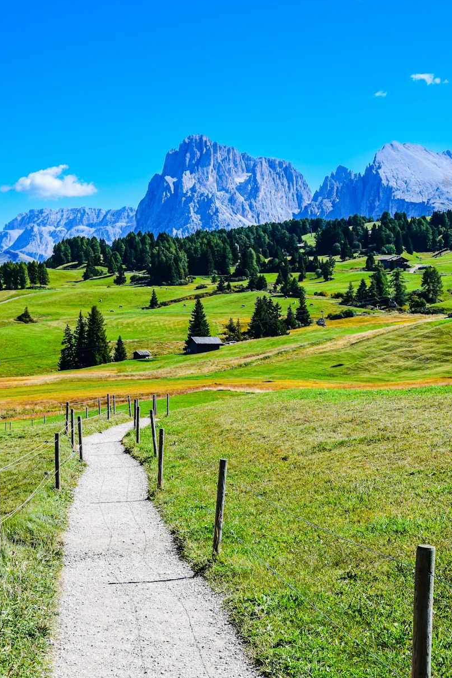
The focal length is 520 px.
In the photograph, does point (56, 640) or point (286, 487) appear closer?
point (56, 640)

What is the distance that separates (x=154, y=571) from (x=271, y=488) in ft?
20.9

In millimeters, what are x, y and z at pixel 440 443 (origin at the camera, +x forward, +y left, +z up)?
(19155, -7827, -3844)

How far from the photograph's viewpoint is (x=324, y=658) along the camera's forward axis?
27.2ft

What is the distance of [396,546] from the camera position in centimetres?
1184

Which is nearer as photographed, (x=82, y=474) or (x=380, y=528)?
(x=380, y=528)

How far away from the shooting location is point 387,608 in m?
9.57

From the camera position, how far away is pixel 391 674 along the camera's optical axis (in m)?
7.88

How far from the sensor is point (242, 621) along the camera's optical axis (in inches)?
381

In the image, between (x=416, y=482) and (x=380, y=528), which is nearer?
(x=380, y=528)

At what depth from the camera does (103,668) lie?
837 cm

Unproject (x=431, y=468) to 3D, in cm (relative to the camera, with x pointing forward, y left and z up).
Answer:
(1673, -655, -412)

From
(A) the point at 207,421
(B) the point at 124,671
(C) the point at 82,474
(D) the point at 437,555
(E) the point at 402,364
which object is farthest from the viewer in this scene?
(E) the point at 402,364

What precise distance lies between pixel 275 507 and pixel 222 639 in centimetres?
708

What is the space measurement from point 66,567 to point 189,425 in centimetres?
2229

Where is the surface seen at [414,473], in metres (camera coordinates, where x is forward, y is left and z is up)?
(16.67, -5.97, -4.26)

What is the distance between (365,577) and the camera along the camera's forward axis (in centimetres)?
1076

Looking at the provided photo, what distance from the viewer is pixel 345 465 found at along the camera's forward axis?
18.9 m

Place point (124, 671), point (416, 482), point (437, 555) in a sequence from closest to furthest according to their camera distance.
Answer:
point (124, 671)
point (437, 555)
point (416, 482)

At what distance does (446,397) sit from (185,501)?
61.4 ft

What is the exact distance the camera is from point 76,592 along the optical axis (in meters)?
11.3

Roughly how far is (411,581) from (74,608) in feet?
21.6

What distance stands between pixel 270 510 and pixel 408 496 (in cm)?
399
